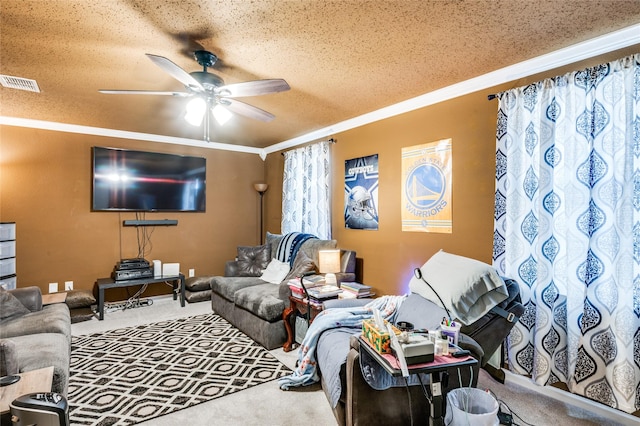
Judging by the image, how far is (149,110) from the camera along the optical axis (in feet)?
12.6

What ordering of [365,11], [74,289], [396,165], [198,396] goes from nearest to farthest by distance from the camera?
1. [365,11]
2. [198,396]
3. [396,165]
4. [74,289]

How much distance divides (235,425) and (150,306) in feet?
10.9

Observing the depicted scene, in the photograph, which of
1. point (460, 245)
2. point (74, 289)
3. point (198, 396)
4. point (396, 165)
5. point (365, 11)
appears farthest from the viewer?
point (74, 289)

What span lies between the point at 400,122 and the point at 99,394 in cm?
359

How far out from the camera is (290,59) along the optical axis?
2574mm

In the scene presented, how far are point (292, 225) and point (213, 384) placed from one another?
296 centimetres

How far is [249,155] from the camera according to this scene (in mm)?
6102

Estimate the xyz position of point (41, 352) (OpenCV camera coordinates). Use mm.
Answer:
(-1811, 907, 2180)

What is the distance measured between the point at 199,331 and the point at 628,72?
168 inches

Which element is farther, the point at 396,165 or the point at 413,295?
the point at 396,165

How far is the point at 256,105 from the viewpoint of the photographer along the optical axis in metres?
3.69

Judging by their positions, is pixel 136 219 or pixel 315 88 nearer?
pixel 315 88

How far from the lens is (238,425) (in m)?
2.10

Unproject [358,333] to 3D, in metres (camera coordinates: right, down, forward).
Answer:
(0.27, 0.84, 2.33)

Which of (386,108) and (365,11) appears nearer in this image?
(365,11)

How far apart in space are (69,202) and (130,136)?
1229 mm

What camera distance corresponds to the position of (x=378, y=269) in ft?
12.7

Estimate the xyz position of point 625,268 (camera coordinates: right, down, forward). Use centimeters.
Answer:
(190, 34, 208)

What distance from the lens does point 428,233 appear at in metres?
3.34

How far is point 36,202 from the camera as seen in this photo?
440 centimetres

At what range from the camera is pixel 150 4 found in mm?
1893

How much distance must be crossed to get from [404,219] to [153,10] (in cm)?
278
